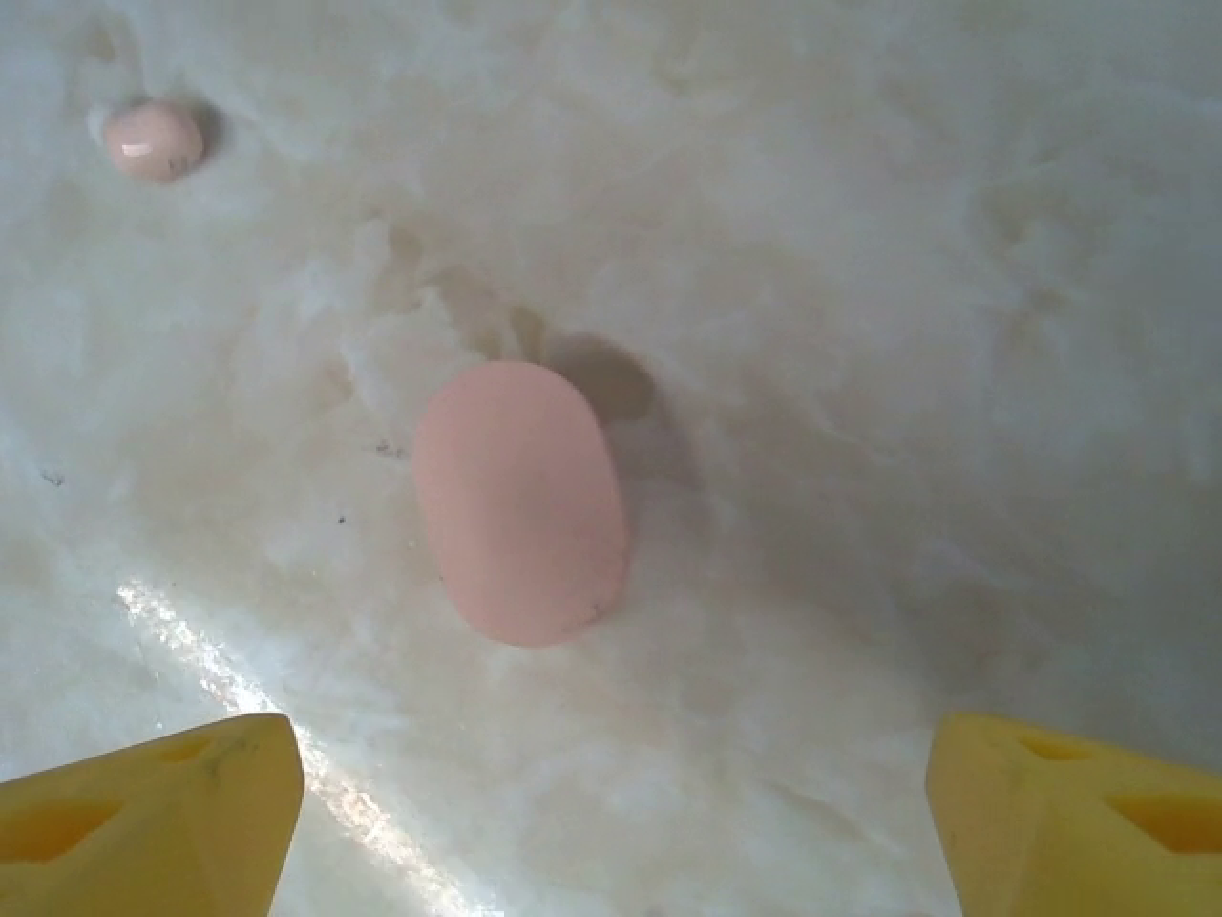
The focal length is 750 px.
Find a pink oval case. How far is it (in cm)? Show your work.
Pixel: (520, 501)
Edge pixels: (486, 363), (556, 643)
Span in the image = √((556 − 486)² + (643 − 363)²) = 289 px
Actual span ≈ 6.7 cm
Distance = focal length × actual span ÷ span in the image = 750 × 6.7 ÷ 289 = 17.4 cm
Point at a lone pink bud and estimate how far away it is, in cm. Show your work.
Pixel: (153, 138)
Edge pixels: (110, 157), (199, 128)
Span in the image = √((199 − 110)² + (157 − 128)²) = 94 px
Actual span ≈ 2.1 cm
Distance = focal length × actual span ÷ span in the image = 750 × 2.1 ÷ 94 = 16.8 cm
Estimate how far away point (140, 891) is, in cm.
6.4
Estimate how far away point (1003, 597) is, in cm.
17.0
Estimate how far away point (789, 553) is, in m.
0.17
